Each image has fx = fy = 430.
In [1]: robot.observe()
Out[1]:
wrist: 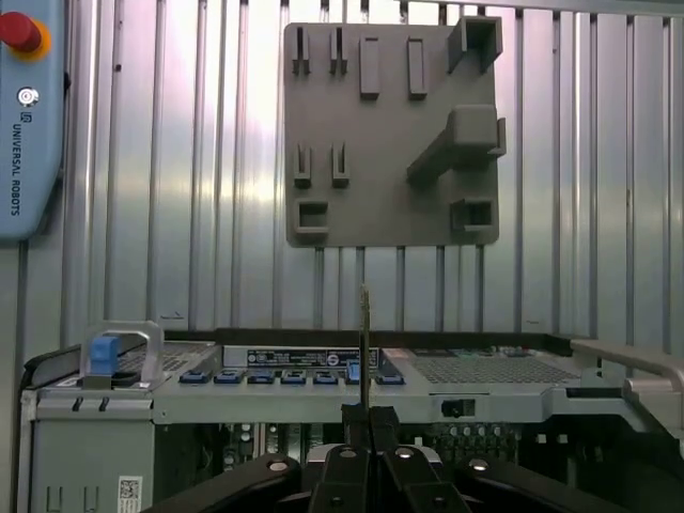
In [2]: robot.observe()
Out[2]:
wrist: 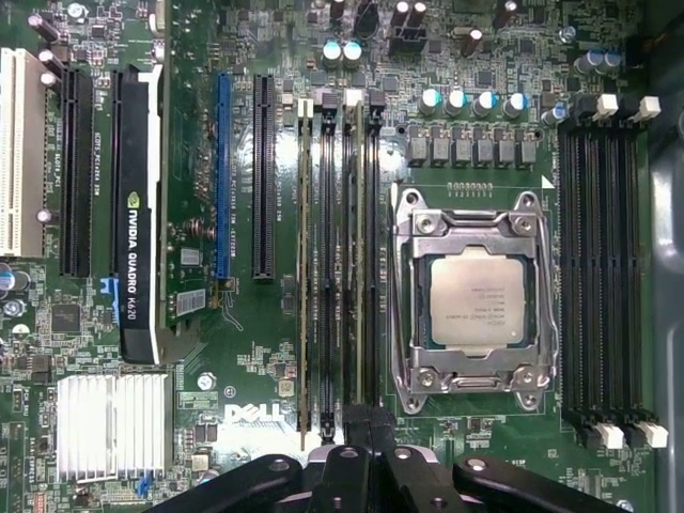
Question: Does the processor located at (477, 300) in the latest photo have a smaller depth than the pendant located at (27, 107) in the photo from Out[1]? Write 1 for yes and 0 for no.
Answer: 1

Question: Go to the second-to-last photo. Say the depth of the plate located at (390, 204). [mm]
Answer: 409

